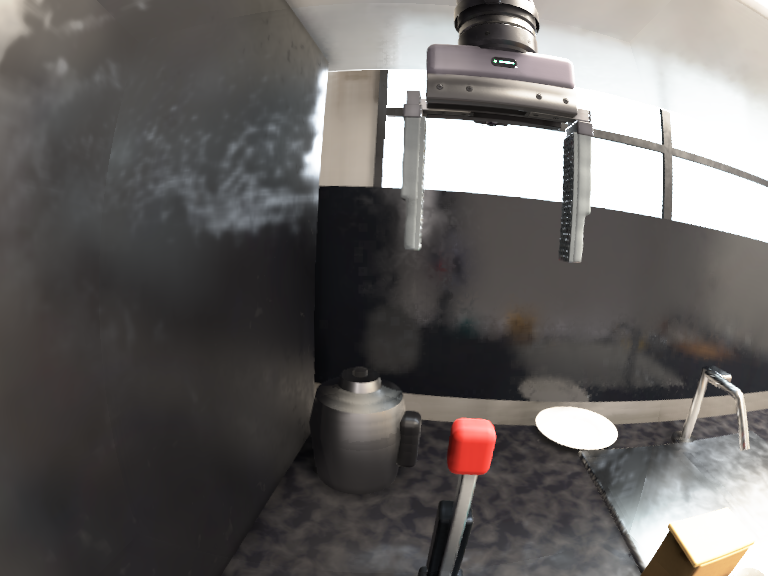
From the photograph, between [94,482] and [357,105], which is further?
[357,105]

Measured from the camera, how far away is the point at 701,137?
3.132ft

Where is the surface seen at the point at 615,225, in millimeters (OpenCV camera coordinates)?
(688, -186, 918)

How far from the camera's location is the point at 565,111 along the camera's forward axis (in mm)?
215

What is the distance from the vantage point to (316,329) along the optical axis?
1089 millimetres

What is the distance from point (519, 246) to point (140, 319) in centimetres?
92.5

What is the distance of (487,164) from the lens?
111.0 cm

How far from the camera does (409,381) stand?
3.528 feet

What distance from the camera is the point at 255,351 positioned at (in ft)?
1.871

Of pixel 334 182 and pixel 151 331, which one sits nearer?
pixel 151 331

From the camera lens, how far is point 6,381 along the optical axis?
0.148 m

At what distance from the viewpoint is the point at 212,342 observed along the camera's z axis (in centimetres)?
44.0

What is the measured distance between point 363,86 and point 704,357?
61.38 inches

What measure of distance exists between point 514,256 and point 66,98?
1010 mm

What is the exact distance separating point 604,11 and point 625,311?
33.55 inches

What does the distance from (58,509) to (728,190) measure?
76.33 inches

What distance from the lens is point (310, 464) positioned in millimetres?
757

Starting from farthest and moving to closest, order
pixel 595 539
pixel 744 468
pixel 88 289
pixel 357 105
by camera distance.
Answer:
pixel 357 105
pixel 744 468
pixel 595 539
pixel 88 289

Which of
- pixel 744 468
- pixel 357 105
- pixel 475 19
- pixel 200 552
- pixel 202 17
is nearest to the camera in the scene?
pixel 475 19

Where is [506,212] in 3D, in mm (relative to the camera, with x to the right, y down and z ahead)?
(342, -211, 961)

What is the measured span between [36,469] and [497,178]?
4.098 ft

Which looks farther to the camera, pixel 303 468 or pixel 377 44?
pixel 303 468

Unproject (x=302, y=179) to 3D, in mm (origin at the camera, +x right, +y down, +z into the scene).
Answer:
(-169, -225, 719)
